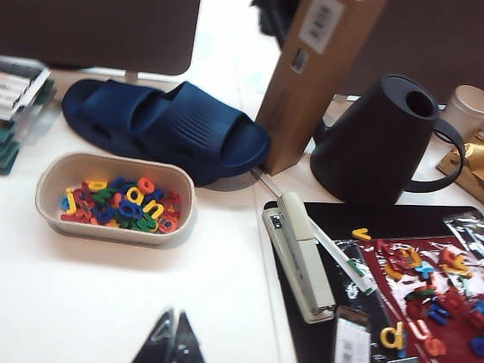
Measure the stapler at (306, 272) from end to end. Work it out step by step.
Physical size ≈ 15.4 cm
Edge pixels: (278, 199), (325, 320)
Size in pixels = √((325 − 278)² + (320 − 199)²) = 130 px
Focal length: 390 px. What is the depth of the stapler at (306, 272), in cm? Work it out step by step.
Distance = focal length × physical size / size in pixels = 390 × 15.4 / 130 = 46.2 cm
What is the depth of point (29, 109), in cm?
59.5
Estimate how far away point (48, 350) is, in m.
0.41
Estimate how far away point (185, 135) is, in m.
0.53
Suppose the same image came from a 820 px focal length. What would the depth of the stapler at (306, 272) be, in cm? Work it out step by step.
Distance = focal length × physical size / size in pixels = 820 × 15.4 / 130 = 97.1 cm
